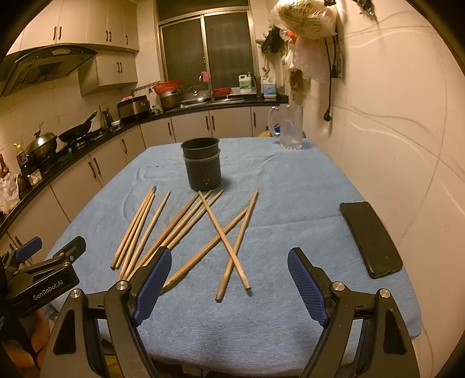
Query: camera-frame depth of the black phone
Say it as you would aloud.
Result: nine inches
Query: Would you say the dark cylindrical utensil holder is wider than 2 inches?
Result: yes
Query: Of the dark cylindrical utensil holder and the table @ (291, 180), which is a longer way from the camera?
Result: the table
